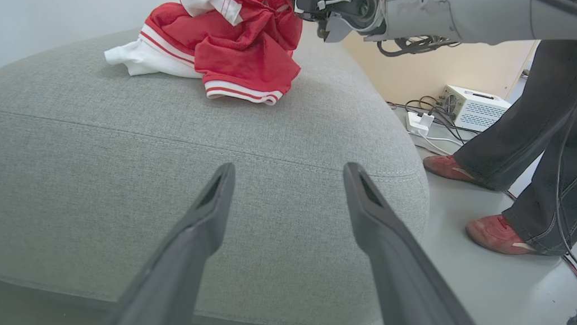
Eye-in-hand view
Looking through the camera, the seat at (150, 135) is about 243 millimetres away.
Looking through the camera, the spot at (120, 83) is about 269 millimetres away.
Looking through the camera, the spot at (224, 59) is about 284 millimetres away.
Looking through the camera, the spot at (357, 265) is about 273 millimetres away.
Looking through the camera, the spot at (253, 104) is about 293 millimetres away.
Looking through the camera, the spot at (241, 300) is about 280 millimetres away.
